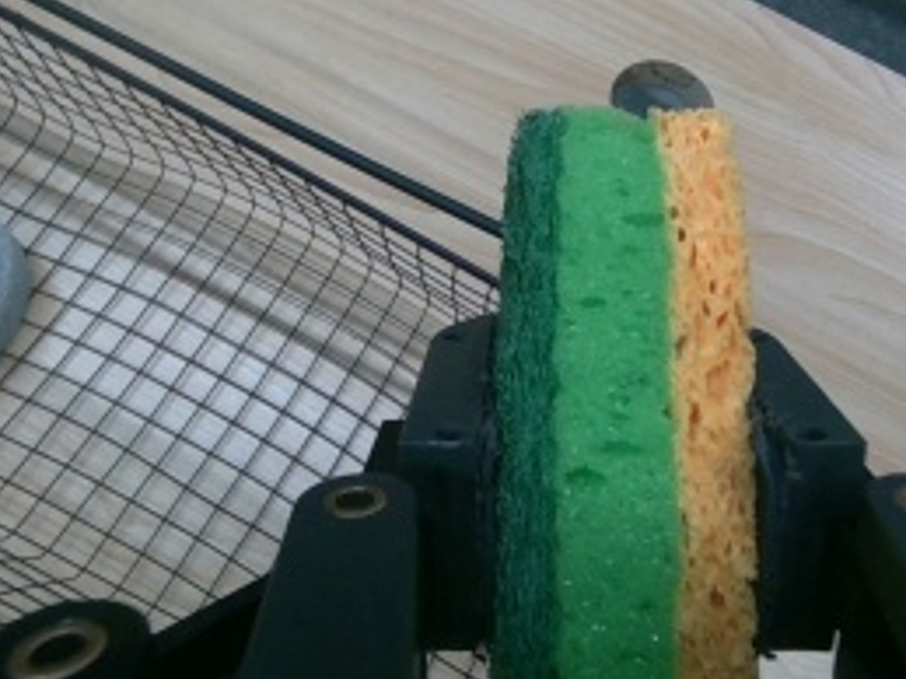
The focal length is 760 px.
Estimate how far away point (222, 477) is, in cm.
26.7
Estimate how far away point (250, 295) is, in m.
0.292
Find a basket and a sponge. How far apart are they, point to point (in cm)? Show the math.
Basket: pixel (194, 390), depth ≈ 27.6 cm
Sponge: pixel (624, 561), depth ≈ 7.0 cm
Difference across the image ≈ 13.2 cm
Depth difference = 27.6 - 7.0 = 20.6 cm
Total distance = √(difference across the image² + depth difference²) = √(13.2² + 20.6²) = 24.5 cm
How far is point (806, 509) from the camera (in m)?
0.074
